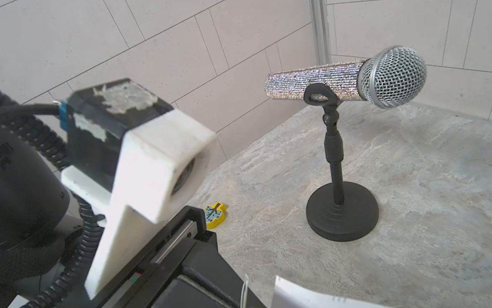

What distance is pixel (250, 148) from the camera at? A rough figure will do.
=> 68 centimeters
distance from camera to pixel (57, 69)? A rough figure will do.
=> 50 centimeters
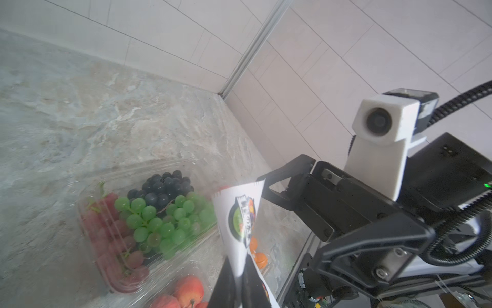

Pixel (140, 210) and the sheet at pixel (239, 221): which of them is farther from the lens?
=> pixel (140, 210)
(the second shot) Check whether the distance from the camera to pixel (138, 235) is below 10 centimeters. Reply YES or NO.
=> NO
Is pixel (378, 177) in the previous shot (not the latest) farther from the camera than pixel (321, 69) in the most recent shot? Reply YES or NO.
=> NO
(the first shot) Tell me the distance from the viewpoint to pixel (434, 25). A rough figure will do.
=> 51 centimeters
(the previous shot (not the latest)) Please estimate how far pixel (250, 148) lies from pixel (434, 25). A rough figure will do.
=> 44 centimeters
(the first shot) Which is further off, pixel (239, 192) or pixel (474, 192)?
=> pixel (239, 192)
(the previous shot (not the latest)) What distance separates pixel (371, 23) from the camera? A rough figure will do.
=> 61 centimeters
